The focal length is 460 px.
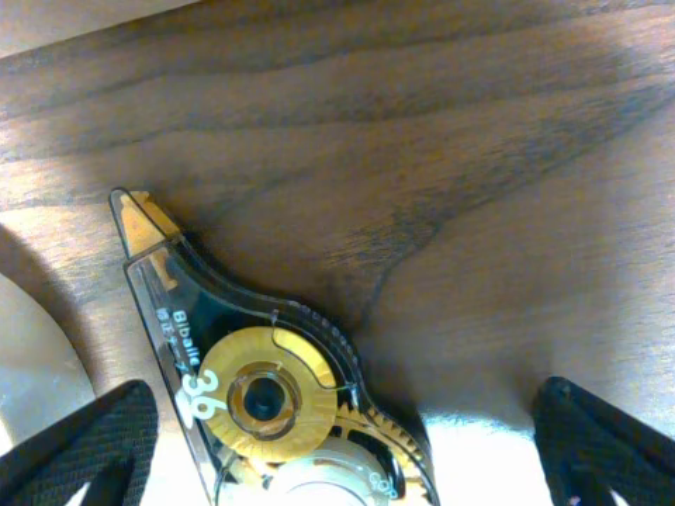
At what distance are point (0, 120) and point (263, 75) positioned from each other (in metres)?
0.060

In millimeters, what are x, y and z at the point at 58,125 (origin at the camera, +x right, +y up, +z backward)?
(-60, 28, -99)

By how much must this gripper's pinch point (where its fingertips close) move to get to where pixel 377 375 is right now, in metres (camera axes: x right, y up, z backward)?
(0.008, 0.007, -0.006)

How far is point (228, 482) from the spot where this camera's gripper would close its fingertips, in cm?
2.8

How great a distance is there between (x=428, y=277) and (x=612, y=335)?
0.129 feet

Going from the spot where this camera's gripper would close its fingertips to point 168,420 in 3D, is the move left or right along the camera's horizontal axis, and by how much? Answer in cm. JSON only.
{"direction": "left", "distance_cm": 4.1}

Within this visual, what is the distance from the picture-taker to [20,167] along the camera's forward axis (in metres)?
0.102

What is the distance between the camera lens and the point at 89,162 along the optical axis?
0.099m

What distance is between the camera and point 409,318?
0.097m

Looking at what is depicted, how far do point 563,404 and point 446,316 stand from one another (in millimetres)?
27

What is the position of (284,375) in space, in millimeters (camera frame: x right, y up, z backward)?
(-10, -24, -89)

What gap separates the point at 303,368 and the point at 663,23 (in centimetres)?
9.2

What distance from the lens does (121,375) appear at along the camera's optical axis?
0.109m

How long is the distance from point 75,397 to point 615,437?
109 millimetres

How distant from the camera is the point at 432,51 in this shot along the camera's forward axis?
0.087m

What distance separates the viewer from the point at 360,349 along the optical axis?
100 mm

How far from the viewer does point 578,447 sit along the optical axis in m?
0.074

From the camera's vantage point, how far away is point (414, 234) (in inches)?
3.68

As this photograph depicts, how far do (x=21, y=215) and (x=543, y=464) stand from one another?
124 millimetres

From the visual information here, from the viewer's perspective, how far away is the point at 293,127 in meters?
0.093

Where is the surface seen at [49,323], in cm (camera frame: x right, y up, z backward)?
(-6.7, -1.7, -10.6)
